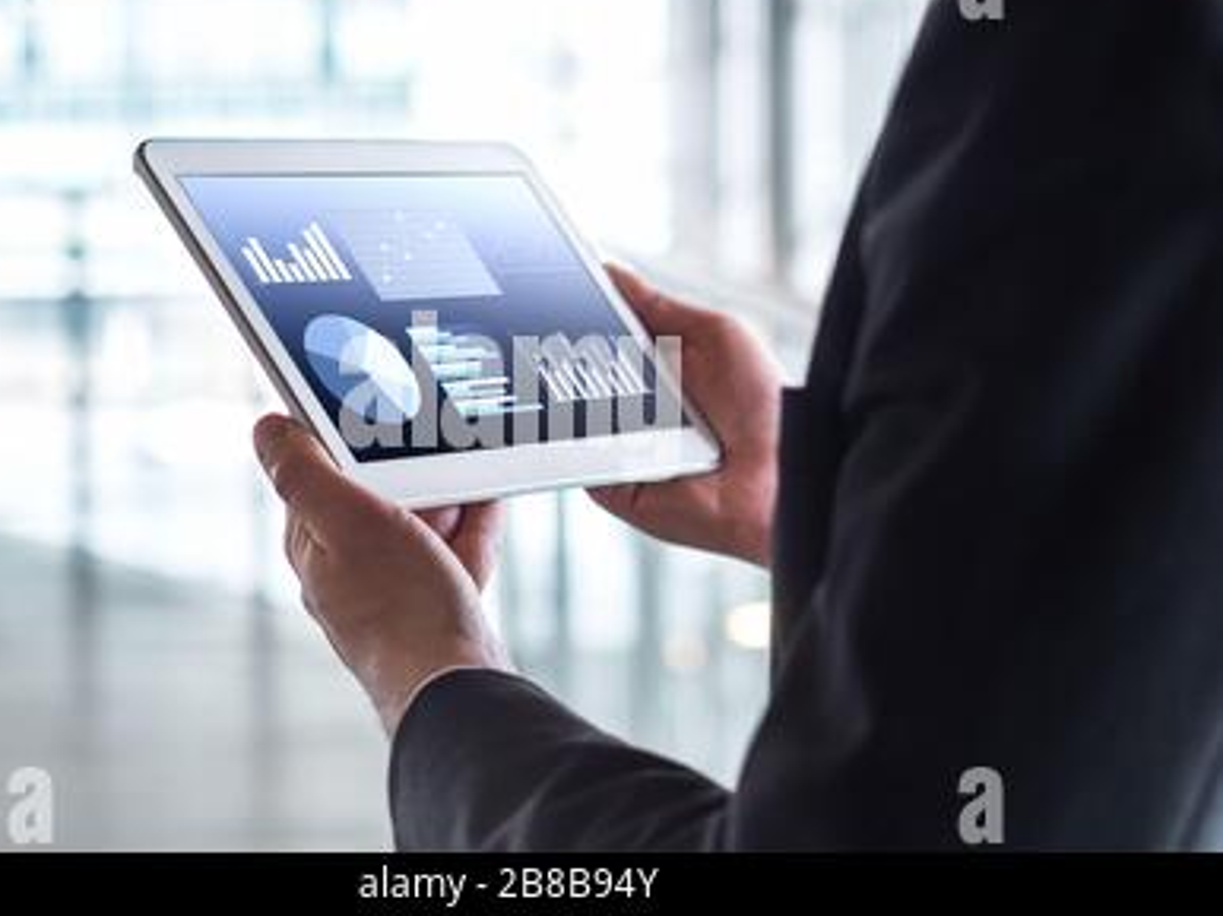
how far away is the tablet at (426,312) from the camera in this shot
Roughly is fine. Spell it out. one hundred forty-three centimetres
Would the spot at (812,419) be farther from the viewpoint than the spot at (654,423)? Reply YES or NO. NO
How much distance separates the camera from the spot at (1104,448)? Roughly is fine. Spell it out. one hundred twelve centimetres
In this picture, how far from the camera is the spot at (914,499)? Roughly is fine. Spell it out. one hundred eleven centimetres
I'm wondering how far the spot at (914,499) is from the tablet at (426,312). Roughly is fine. Spell it out. thirty-seven centimetres
